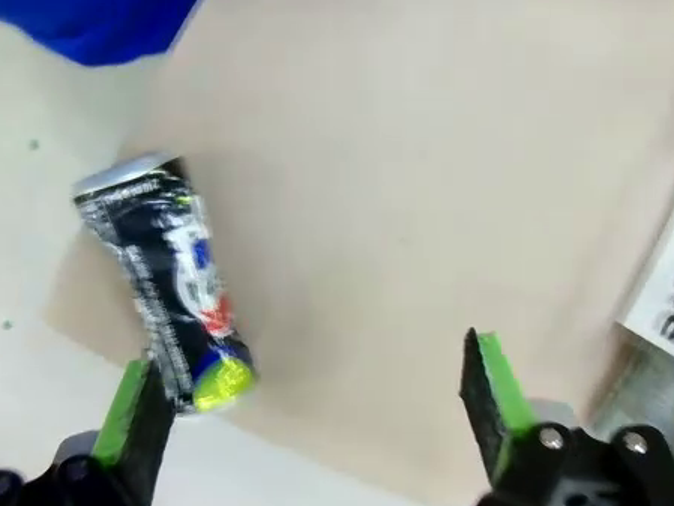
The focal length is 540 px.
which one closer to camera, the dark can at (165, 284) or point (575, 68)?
dark can at (165, 284)

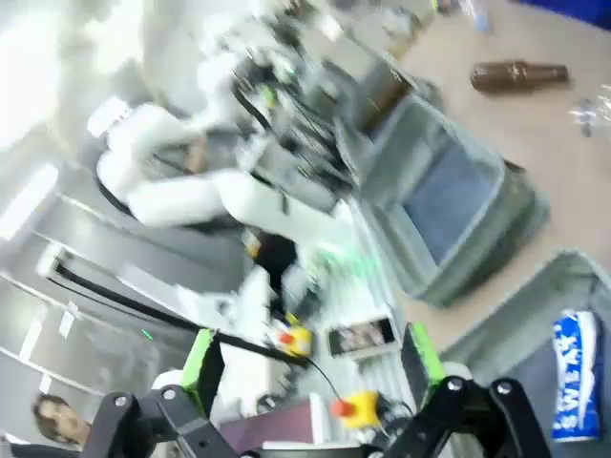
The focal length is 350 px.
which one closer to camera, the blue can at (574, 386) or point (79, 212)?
blue can at (574, 386)

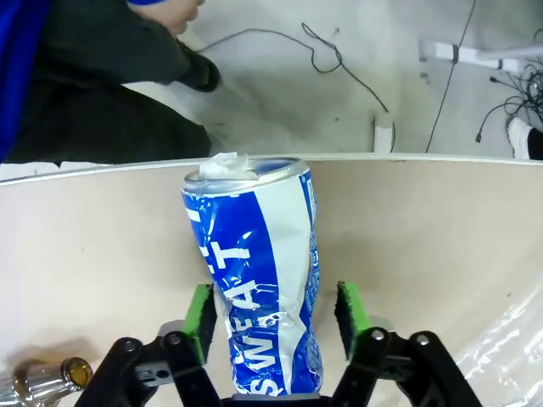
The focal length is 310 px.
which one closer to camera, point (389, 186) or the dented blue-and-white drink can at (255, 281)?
dented blue-and-white drink can at (255, 281)

